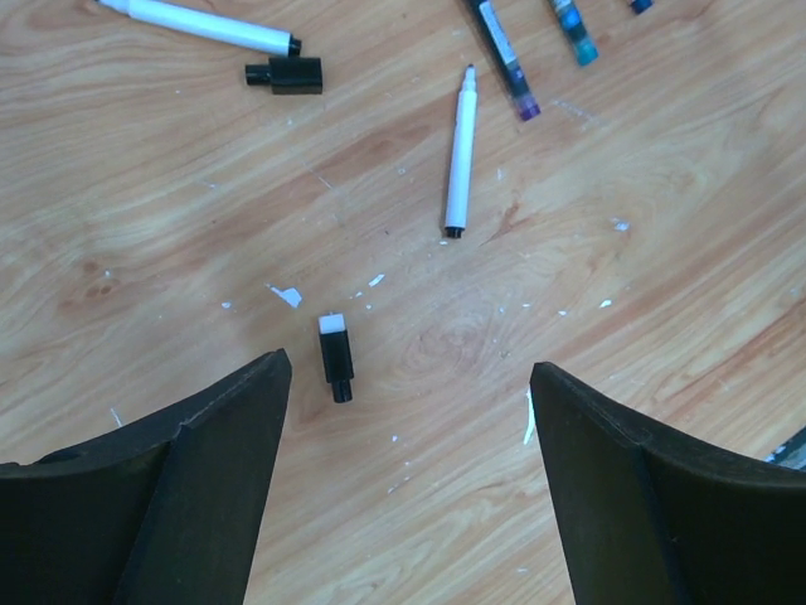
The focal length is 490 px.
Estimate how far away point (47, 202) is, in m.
0.21
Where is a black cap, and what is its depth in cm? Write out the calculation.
Position in the image: (290, 74)
Opposite edges: (246, 75), (321, 75)
Apparent size = 321 - 246 = 75 px
Actual size ≈ 3.3 cm
Distance from the camera = focal length · actual size / apparent size = 490 · 3.3 / 75 = 21.6 cm
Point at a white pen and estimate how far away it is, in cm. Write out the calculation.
Position in the image: (466, 112)
Opposite edges: (454, 238), (470, 66)
Apparent size = √((470 - 454)² + (238 - 66)²) = 173 px
Actual size ≈ 8.4 cm
Distance from the camera = focal length · actual size / apparent size = 490 · 8.4 / 173 = 23.8 cm
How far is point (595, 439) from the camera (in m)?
0.10
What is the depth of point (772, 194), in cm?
28.6
